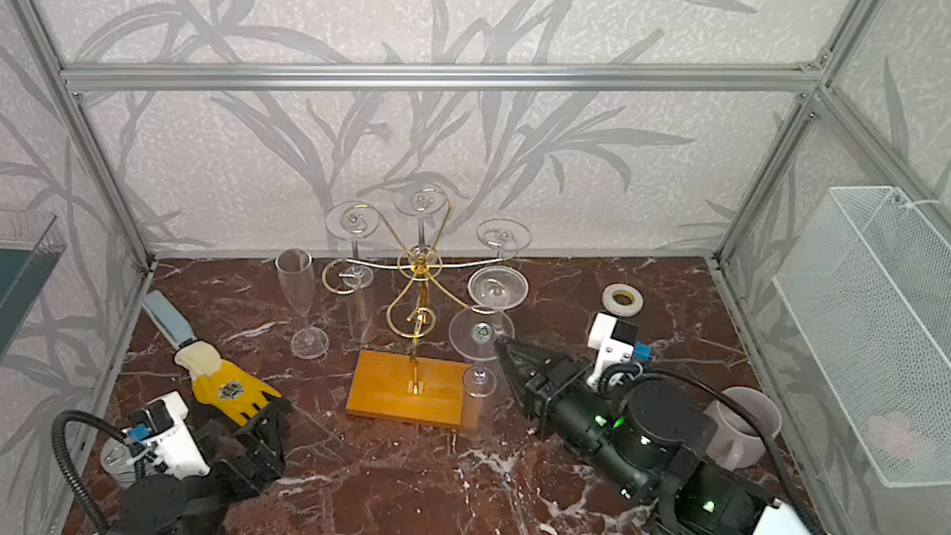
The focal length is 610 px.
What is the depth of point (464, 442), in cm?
97.7
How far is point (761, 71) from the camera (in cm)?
96.5
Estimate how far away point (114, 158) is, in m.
1.094
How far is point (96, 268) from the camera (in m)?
1.126
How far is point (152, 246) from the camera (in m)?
1.257
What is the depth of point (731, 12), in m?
0.916
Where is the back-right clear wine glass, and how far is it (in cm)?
(506, 238), 80.2 cm
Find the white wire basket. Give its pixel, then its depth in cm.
(947, 389), 62.5 cm
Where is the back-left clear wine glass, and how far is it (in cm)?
(353, 221), 80.1 cm
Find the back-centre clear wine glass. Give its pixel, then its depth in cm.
(420, 200), 82.7 cm
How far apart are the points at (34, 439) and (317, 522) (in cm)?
45.4
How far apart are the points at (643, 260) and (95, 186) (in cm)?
105.7
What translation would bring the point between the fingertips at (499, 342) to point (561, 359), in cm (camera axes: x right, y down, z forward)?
5.6, 1.4, -4.8
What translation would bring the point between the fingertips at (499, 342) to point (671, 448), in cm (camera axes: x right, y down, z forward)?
11.3, 7.6, -17.2
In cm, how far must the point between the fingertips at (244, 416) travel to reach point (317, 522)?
25.4
